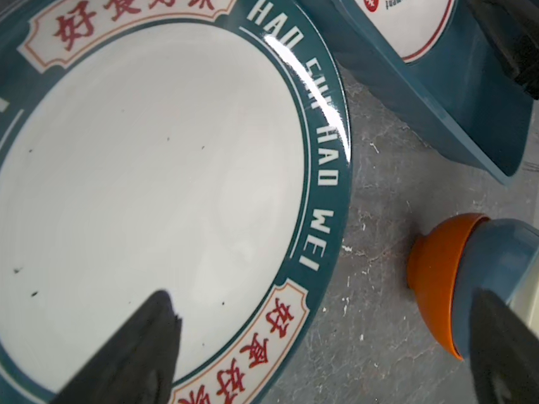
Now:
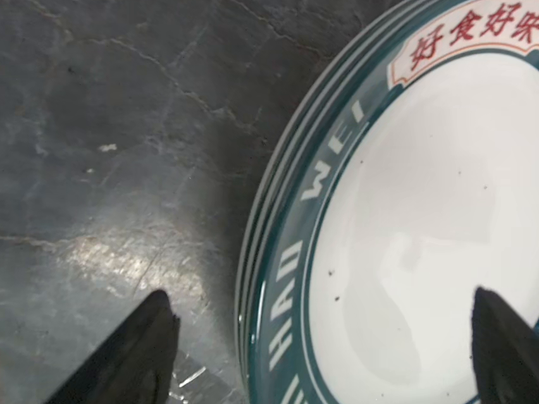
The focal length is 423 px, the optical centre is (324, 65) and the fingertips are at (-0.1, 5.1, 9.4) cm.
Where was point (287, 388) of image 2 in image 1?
out of view
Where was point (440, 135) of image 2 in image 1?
[134, 108]
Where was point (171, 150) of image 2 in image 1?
out of view
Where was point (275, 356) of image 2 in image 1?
out of view
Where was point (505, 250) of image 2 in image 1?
[239, 196]
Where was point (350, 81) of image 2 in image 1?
out of view
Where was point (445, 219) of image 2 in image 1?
[165, 184]
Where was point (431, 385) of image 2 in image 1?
[183, 340]
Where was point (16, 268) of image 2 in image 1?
out of view
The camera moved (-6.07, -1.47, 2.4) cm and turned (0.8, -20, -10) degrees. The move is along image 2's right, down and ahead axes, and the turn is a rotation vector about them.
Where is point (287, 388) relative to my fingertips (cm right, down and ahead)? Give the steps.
Same point in image 1: out of view, so can't triangulate
Estimated depth: about 13.1 cm
Right of the camera: about -1.2 cm
Down from the camera: about 9.4 cm
From the fingertips = (right, down, depth) - fingertips = (-1.2, 9.4, 13.1) - (-0.1, 5.1, 9.4) = (-1.1, 4.3, 3.7) cm
Is that point where the fingertips would close? no
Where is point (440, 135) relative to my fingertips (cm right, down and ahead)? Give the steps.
Same point in image 1: (134, 108)
Lens distortion: small
With the camera's turn undone = (134, 108) rotated by (-0.8, 20, 10) degrees = (288, 91)
Shift in x = 288 - 440 = -152 px
Pixels from centre = 288 - 324 = -36 px
Depth = (focal length * move right - pixels from centre * move ahead) / shift = (423 * (-6.07) - (-36) * 2.4) / (-152) = (-2567.61 - (-86.4)) / (-152) = -2481.21 / (-152) = 16.3 cm
Right of the camera: about 4.5 cm
Down from the camera: about 2.5 cm
From the fingertips = (right, down, depth) - fingertips = (4.5, 2.5, 16.3) - (-0.1, 5.1, 9.4) = (4.6, -2.6, 6.9) cm
Is that point where the fingertips would close? no
